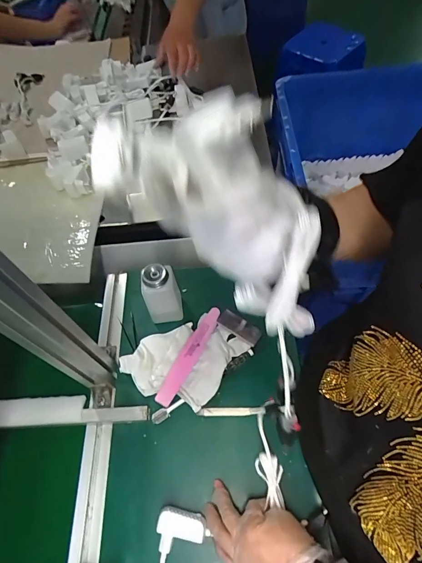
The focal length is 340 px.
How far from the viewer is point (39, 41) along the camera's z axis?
131.3 cm

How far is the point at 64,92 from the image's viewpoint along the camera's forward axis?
34.37 inches

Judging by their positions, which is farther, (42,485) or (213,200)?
(42,485)

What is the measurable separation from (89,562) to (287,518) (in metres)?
0.265

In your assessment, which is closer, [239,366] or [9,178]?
[239,366]

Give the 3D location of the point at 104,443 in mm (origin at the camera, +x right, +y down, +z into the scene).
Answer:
(-158, 241, 502)

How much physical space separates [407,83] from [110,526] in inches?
46.21

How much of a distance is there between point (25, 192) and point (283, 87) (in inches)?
24.38

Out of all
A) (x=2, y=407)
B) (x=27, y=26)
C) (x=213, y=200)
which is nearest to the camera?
(x=213, y=200)

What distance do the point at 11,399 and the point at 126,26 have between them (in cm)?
168.9

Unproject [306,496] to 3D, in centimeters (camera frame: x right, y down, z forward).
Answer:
(13.1, 29.5, 46.3)

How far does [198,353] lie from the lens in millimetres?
547

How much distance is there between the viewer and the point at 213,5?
1027mm

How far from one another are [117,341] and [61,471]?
23.4 centimetres

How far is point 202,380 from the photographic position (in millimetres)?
529

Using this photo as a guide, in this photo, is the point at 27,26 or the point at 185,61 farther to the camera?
the point at 27,26

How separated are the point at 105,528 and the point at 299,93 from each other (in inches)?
39.04

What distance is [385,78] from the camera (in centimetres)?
90.4

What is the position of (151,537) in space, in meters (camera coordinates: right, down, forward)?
(-0.079, 0.338, 0.446)

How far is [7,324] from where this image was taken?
1.043ft

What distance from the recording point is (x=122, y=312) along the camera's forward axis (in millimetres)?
612

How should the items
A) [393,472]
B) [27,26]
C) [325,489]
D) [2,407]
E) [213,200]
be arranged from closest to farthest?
[213,200]
[393,472]
[325,489]
[2,407]
[27,26]

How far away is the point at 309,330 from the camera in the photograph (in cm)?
27.6
